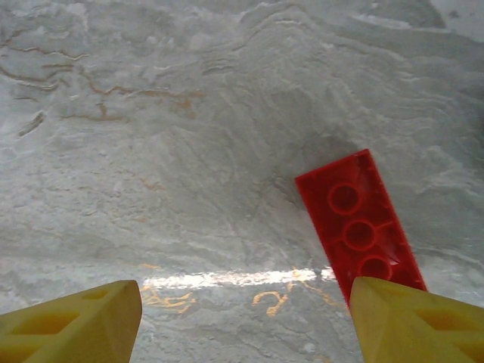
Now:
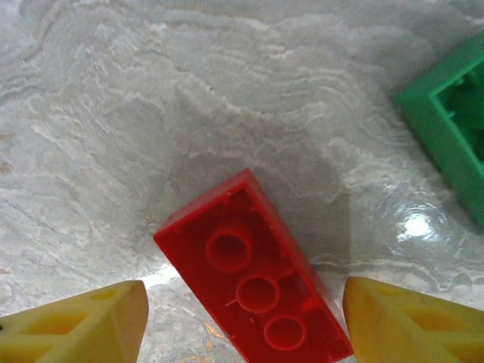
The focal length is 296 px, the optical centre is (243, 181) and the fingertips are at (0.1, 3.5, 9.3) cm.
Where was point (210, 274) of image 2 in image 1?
[326, 212]
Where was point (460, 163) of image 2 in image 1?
out of view
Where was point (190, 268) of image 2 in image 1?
[313, 204]
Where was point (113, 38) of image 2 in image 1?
[294, 47]
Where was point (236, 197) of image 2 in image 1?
[360, 159]
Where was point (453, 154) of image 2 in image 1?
out of view
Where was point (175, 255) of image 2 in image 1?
[306, 195]
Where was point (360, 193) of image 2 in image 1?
[445, 192]
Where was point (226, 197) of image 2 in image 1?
[353, 157]
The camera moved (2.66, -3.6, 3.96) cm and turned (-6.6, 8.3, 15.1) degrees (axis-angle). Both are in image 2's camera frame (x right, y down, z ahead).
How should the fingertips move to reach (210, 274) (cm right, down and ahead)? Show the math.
Match in image 1: (326, 212)
Lens distortion: small
With the camera's turn undone = (326, 212) rotated by (6.6, -8.3, -15.1) degrees = (282, 161)
Disparity in y = 161 - 274 = -113 px
Pixels from centre = 161 - 181 = -20 px
Depth = (focal length × move down - pixels from centre × move ahead) / disparity = (296 × (-3.6) - (-20) × 3.96) / (-113) = (-1065.6 - (-79.2)) / (-113) = -986.4 / (-113) = 8.7 cm
Right of the camera = (x - centre x) × depth / focal length = (210 - 243) × 8.7 / 296 = -1.0 cm
Down from the camera = (y - centre y) × depth / focal length = (274 - 181) × 8.7 / 296 = 2.7 cm
Offset = (right, down, depth) - fingertips = (-1.0, 2.7, 8.7) - (0.1, 3.5, 9.3) = (-1.1, -0.8, -0.6) cm
Between the fingers? yes
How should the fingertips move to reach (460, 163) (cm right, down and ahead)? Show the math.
Match in image 1: out of view, so can't triangulate
Estimated depth ≈ 8.6 cm
Right of the camera = (x - centre x) × depth / focal length = (460 - 243) × 8.6 / 296 = 6.3 cm
Down from the camera = (y - centre y) × depth / focal length = (163 - 181) × 8.6 / 296 = -0.5 cm
Offset = (right, down, depth) - fingertips = (6.3, -0.5, 8.6) - (0.1, 3.5, 9.3) = (6.2, -4.0, -0.7) cm
Between the fingers? no
